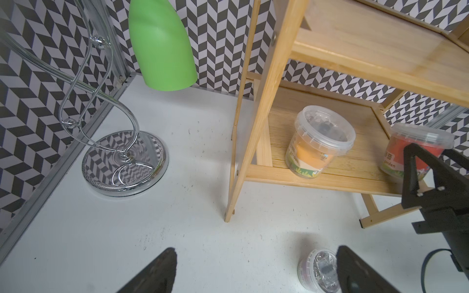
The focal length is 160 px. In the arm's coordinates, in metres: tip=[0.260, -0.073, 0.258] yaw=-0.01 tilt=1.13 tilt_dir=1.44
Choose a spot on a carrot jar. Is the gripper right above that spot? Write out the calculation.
Carrot jar: at (323, 138)
Going straight down, the gripper lands at: (214, 276)
Gap right in the image: about 0.080 m
Gap up in the image: about 0.098 m
Image right, in the arm's axes = (cos(yaw), sin(yaw)) = (cos(-0.01), sin(-0.01)) = (1.000, -0.010)
Image up, in the arm's axes = (-sin(yaw), cos(yaw)) = (0.010, 1.000)
Move = gap right * image right + gap up * image up = 0.080 * (1.000, -0.010) + 0.098 * (0.010, 1.000) = (0.081, 0.097) m
Target = tip + move = (0.260, -0.073) + (0.081, 0.097) = (0.341, 0.024) m
Length of the move = sqrt(0.081^2 + 0.097^2) = 0.126 m
Lined up (within 0.02 m)? 0.126 >= 0.02, so no
